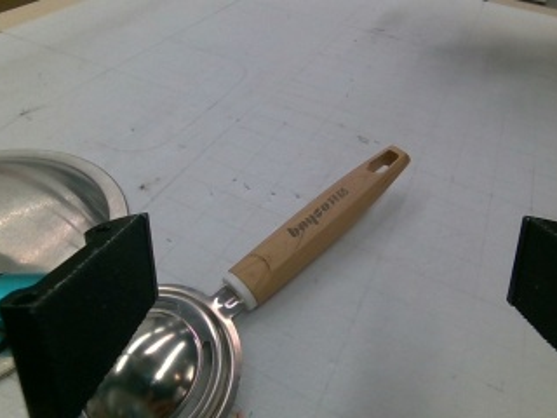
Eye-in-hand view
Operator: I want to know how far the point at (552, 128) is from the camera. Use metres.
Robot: 0.286
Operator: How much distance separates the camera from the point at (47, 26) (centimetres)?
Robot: 36.4
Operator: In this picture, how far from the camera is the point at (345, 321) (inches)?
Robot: 6.7
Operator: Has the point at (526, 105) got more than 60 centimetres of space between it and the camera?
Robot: Nope
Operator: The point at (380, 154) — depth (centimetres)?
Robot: 21.6
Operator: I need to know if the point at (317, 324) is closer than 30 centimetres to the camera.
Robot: Yep
